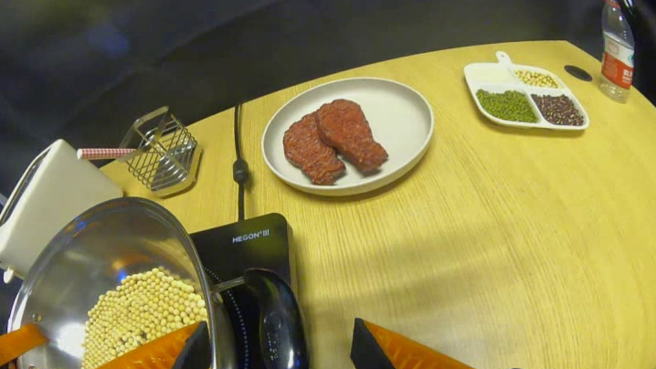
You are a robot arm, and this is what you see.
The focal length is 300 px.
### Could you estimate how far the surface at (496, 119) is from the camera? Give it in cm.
30.0 cm

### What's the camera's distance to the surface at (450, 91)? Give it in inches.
15.1 in

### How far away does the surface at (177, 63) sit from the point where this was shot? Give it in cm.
42.6 cm

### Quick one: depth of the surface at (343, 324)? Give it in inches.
8.6 in

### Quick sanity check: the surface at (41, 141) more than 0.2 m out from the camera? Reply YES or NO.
YES

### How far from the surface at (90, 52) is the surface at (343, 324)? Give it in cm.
61.7 cm

